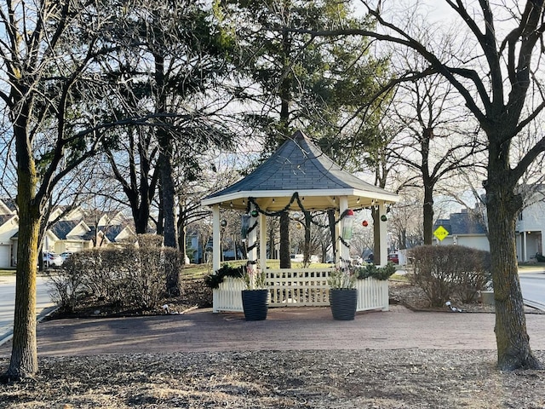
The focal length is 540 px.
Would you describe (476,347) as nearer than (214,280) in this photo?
Yes

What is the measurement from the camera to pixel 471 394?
208 inches

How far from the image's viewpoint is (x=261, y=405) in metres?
5.09

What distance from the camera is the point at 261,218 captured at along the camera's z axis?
14.5 m

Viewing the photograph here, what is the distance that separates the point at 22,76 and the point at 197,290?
11.1 meters

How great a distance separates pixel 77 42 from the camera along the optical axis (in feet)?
22.4

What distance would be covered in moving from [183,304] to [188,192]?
16.8 m

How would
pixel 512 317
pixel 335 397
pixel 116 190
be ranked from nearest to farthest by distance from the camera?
1. pixel 335 397
2. pixel 512 317
3. pixel 116 190

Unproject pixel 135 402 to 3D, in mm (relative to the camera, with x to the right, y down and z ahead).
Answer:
(-1322, 1915, 5199)

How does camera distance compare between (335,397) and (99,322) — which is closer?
(335,397)

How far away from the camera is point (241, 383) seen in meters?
5.91

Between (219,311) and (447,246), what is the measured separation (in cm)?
582

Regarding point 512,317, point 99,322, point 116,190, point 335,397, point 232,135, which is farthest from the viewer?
point 116,190

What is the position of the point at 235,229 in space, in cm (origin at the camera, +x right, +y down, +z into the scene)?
(-278, 188, 4031)

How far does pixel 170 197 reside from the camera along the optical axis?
52.5 ft

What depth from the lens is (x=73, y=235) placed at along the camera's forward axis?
60656 mm

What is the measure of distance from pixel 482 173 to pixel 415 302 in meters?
11.6

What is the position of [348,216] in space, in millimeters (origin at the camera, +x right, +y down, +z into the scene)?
(1728, 280, 12188)

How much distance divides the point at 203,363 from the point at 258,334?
2.60 metres

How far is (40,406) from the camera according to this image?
202 inches

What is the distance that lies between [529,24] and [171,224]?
38.1 feet

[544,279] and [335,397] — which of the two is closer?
[335,397]

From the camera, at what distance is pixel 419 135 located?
2055cm
